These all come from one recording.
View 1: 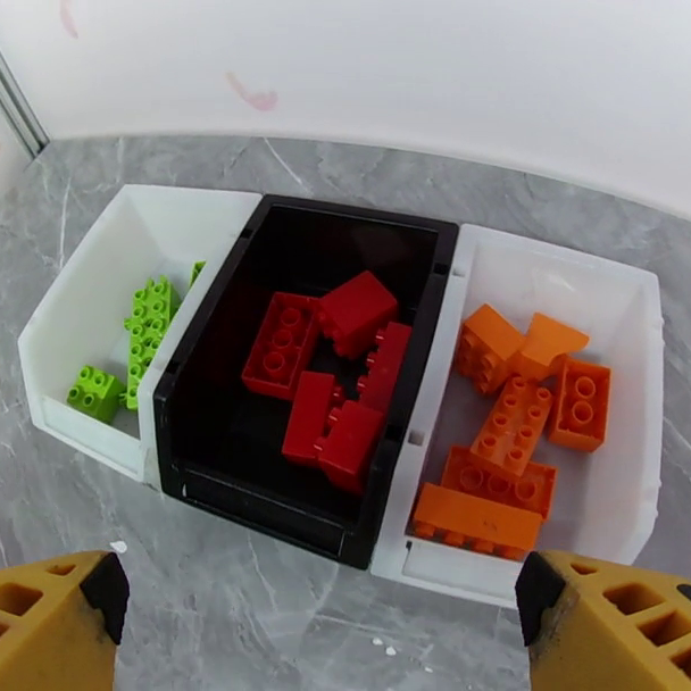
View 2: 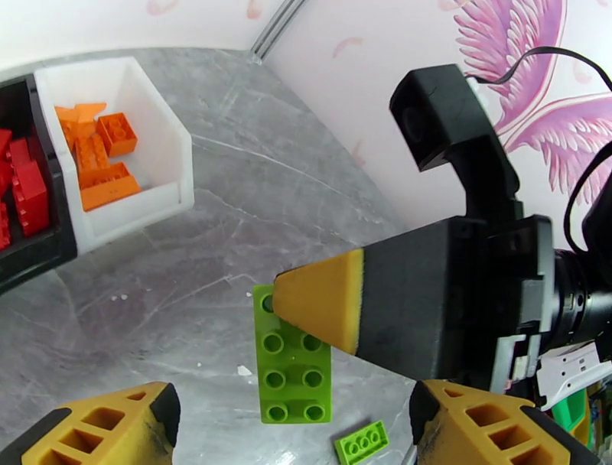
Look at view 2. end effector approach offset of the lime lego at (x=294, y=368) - 2.9 cm
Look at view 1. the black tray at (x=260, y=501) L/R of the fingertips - Left
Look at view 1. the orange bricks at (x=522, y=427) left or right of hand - Right
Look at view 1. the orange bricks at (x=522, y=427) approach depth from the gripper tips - 13.2 cm
